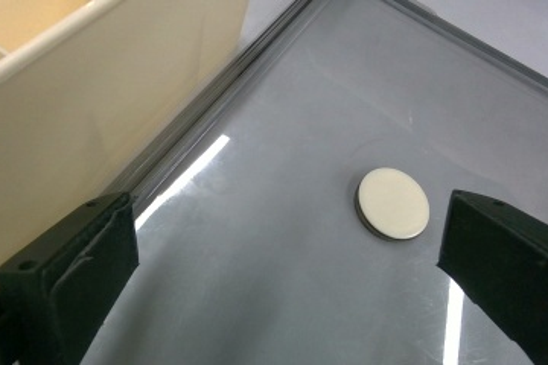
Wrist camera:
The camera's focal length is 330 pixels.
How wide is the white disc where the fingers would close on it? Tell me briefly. 0.034 meters, roughly.
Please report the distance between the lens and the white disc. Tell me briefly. Estimated at 0.153 meters.
